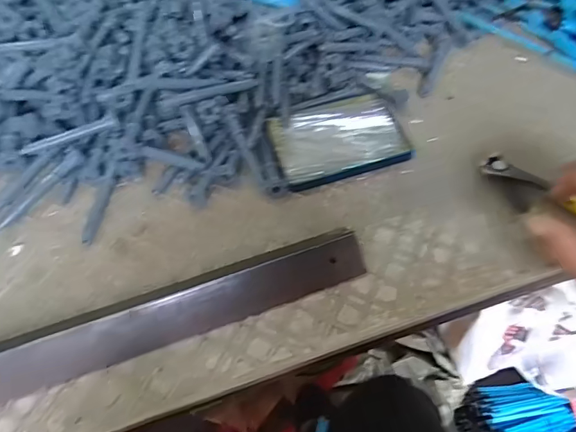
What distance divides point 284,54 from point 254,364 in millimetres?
328

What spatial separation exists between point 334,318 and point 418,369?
635 mm

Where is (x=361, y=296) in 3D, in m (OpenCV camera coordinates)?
(0.058, 0.064, 0.346)

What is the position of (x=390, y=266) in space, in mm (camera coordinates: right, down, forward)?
(85, 41, 362)

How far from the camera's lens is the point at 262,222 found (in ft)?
1.303

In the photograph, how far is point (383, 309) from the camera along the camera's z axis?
0.341 metres

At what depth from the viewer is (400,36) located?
0.512m

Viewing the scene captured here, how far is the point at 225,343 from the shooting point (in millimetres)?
330

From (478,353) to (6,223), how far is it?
72.4 cm

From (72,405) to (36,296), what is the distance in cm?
10.1

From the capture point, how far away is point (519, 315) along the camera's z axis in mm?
705

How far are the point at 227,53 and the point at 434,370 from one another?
2.334 ft

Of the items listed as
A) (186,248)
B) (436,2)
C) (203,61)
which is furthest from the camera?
(436,2)

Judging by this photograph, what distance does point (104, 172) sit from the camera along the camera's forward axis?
0.423 m

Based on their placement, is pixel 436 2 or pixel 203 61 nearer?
pixel 203 61

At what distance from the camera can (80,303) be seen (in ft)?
1.175

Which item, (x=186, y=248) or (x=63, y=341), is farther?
(x=186, y=248)

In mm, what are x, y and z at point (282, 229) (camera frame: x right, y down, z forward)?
(-4, 12, 391)

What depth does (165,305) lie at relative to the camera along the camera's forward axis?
1.077ft

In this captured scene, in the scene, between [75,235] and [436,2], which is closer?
[75,235]

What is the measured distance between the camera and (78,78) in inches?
17.77

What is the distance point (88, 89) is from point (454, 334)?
2.258ft

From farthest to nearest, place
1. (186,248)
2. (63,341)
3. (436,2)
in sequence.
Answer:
(436,2) > (186,248) > (63,341)
